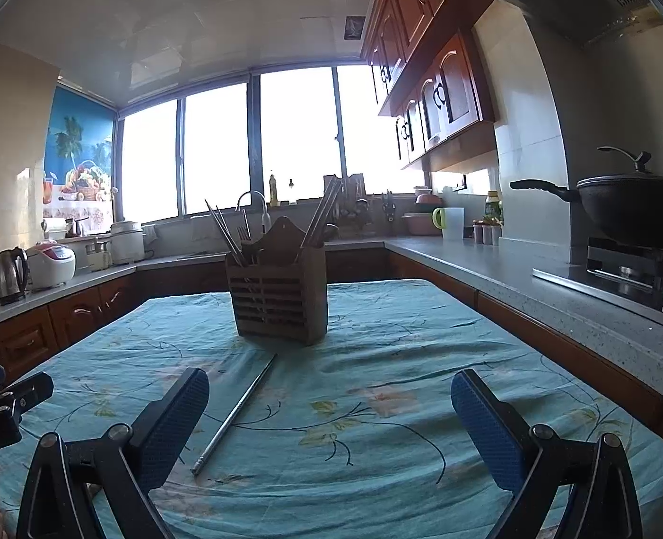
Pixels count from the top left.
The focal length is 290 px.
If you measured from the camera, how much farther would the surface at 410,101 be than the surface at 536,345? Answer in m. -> 1.17 m, approximately.
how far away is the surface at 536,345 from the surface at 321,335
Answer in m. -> They're about 0.32 m apart.
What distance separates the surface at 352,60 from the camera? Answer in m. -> It's roughly 1.96 m from the lens.
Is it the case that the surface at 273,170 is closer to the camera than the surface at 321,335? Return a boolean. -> False
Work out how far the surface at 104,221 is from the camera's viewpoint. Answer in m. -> It's 1.88 m away.
